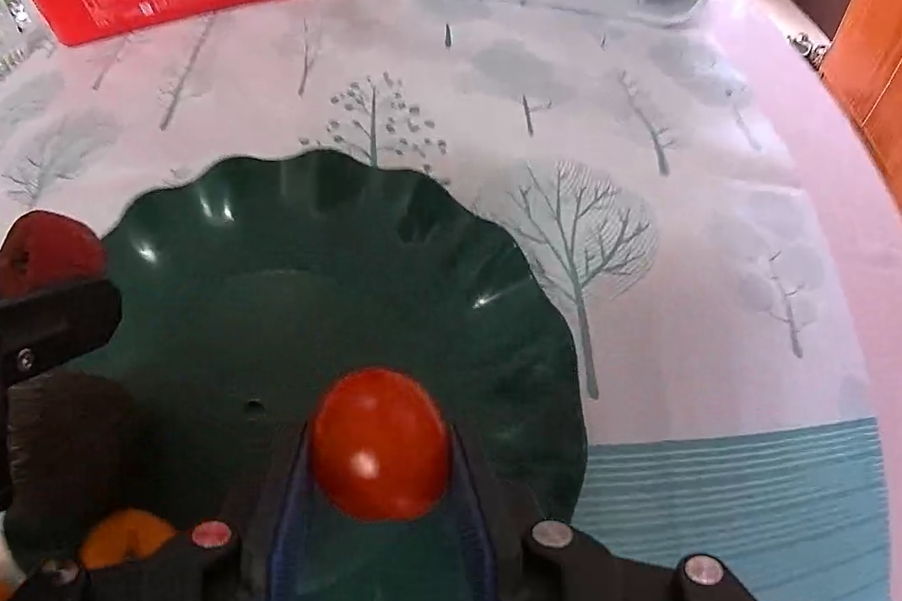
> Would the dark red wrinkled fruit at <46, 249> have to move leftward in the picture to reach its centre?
No
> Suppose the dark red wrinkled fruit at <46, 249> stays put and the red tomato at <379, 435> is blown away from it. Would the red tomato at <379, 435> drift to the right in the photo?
Yes
